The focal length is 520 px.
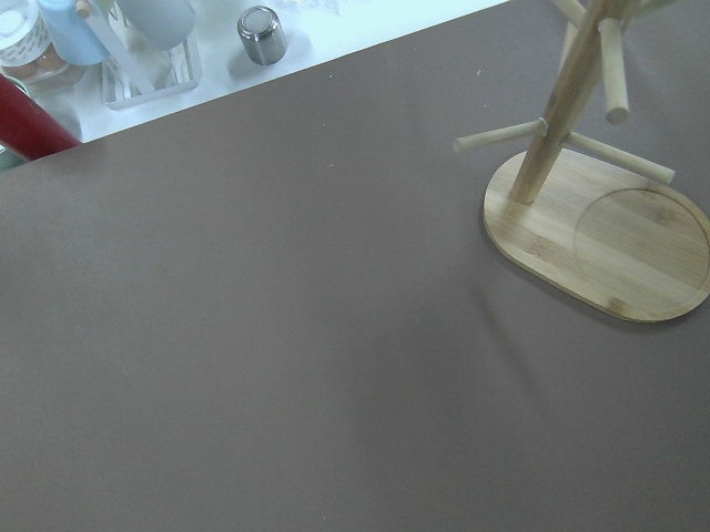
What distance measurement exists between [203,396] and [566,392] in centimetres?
32.8

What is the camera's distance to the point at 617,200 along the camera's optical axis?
0.491m

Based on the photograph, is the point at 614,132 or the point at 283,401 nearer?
the point at 283,401

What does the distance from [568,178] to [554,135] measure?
13.4 cm

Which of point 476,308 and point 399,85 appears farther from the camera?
point 399,85

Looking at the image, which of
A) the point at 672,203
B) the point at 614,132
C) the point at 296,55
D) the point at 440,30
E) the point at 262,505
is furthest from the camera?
the point at 296,55

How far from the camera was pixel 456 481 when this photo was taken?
438mm

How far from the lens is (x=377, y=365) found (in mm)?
474

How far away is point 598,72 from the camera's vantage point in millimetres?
312

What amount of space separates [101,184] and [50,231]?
72 millimetres

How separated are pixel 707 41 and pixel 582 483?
0.468 metres

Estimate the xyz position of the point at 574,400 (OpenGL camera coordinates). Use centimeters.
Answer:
(19.0, -11.4, -44.8)

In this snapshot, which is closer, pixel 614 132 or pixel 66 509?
pixel 66 509

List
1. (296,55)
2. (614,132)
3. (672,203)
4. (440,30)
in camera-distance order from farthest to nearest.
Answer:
(296,55), (440,30), (614,132), (672,203)

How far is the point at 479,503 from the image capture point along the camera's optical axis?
43.1cm

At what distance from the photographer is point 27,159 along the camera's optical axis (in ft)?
2.034

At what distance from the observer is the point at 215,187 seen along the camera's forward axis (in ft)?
1.794

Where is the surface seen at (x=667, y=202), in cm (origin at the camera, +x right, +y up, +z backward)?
(29.3, 6.3, -48.4)

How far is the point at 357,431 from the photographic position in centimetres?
45.9

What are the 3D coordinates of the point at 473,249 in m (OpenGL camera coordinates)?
(0.113, 0.019, -0.498)

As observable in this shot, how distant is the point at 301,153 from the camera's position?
54.8 cm

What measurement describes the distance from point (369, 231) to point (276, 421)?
0.202 meters

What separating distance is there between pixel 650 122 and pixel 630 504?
0.362 meters
